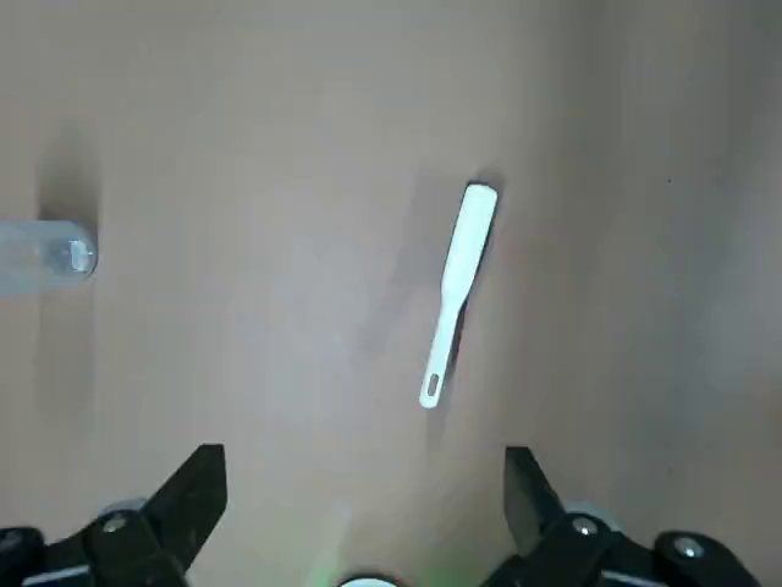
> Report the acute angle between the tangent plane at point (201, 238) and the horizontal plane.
0 deg
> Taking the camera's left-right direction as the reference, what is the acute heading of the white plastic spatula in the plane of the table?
75 deg
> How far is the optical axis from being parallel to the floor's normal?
10 deg
